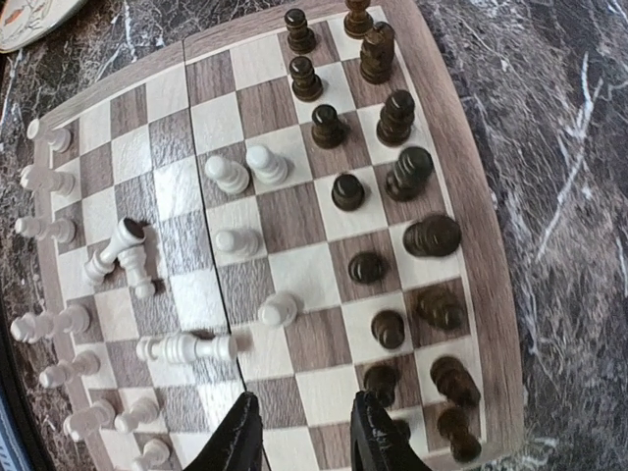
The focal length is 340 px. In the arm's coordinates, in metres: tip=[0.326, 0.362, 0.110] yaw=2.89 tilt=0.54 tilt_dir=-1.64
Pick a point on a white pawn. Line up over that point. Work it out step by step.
White pawn: at (230, 176)
Spot straight below the gripper: (321, 354)
Offset right in the image ≈ -0.039 m
Offset up in the image ≈ 0.084 m
Image right, in the arm's axes = (cos(yaw), sin(yaw)) = (cos(2.89), sin(2.89)) = (-0.969, 0.249)
Image up, in the arm's axes = (-sin(yaw), cos(yaw)) = (-0.249, -0.969)
Move = offset right · image right + offset up · image up = -0.039 · (-0.969, 0.249) + 0.084 · (-0.249, -0.969) = (0.017, -0.091) m
Target = tip + move = (0.326, 0.362) + (0.017, -0.091) = (0.343, 0.271) m
Length of the move = √(0.017² + (-0.091)²) = 0.093 m
Lined up before the move (within 0.02 m)? 0.093 ≥ 0.02, so no
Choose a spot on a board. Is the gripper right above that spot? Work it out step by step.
Board: at (212, 93)
Spot straight below the gripper: (321, 354)
Offset right in the image ≈ -0.059 m
Offset up in the image ≈ 0.139 m
Image right, in the arm's axes = (cos(yaw), sin(yaw)) = (cos(2.89), sin(2.89)) = (-0.969, 0.249)
Image up, in the arm's axes = (-sin(yaw), cos(yaw)) = (-0.249, -0.969)
Move = offset right · image right + offset up · image up = -0.059 · (-0.969, 0.249) + 0.139 · (-0.249, -0.969) = (0.023, -0.149) m
Target = tip + move = (0.326, 0.362) + (0.023, -0.149) = (0.349, 0.213) m
Length of the move = √(0.023² + (-0.149)²) = 0.151 m
Lined up (within 0.02 m)? 0.151 ≥ 0.02, so no
